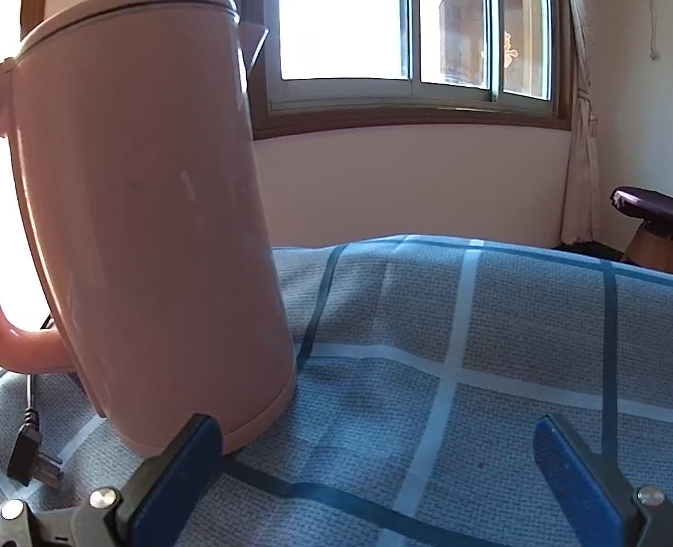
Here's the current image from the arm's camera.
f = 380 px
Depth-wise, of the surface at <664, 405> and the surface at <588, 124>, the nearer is the surface at <664, 405>.
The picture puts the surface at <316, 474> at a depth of 16.3 cm.
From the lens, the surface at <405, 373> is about 22.0 cm away.
